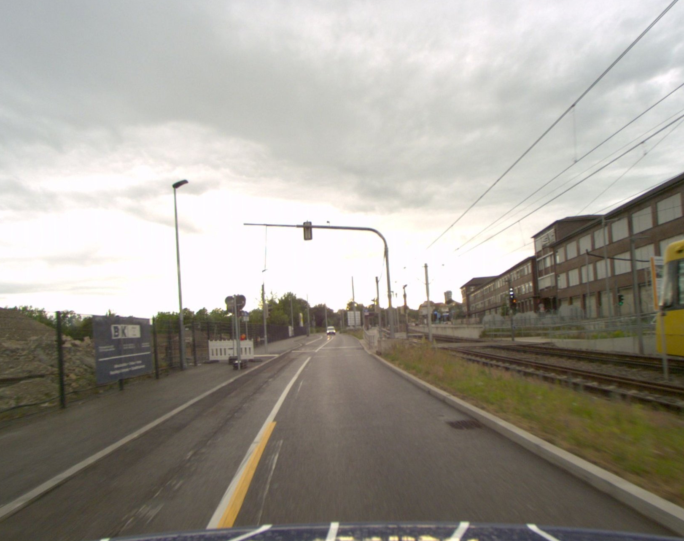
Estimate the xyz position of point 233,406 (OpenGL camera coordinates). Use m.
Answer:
(-2.44, -3.02, -8.13)

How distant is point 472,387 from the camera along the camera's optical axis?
8769mm

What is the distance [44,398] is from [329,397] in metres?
6.91

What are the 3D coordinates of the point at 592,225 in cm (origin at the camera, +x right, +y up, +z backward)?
(3562, 596, -5709)

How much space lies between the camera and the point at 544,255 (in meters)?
76.7

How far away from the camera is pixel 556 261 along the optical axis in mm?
69420

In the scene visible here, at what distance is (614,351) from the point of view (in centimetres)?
1700

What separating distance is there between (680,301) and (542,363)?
6.41 m

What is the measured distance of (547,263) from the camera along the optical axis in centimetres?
7620

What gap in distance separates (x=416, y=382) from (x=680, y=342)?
6753mm

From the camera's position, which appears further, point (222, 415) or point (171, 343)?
point (171, 343)

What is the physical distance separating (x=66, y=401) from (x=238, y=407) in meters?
4.03

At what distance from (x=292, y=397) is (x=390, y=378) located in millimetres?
3986

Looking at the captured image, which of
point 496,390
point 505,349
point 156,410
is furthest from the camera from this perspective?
point 505,349

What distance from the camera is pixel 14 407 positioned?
8086 millimetres

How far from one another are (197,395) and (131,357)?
114 inches

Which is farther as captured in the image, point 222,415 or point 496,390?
point 496,390

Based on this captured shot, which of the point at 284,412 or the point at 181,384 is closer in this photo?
the point at 284,412

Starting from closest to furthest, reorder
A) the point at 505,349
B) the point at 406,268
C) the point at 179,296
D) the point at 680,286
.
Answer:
the point at 680,286 < the point at 179,296 < the point at 505,349 < the point at 406,268

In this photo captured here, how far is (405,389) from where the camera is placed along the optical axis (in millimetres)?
9818

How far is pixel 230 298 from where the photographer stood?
15179 mm

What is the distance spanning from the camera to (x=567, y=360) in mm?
15408

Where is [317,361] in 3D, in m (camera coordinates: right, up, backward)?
(-1.24, -4.47, -18.27)
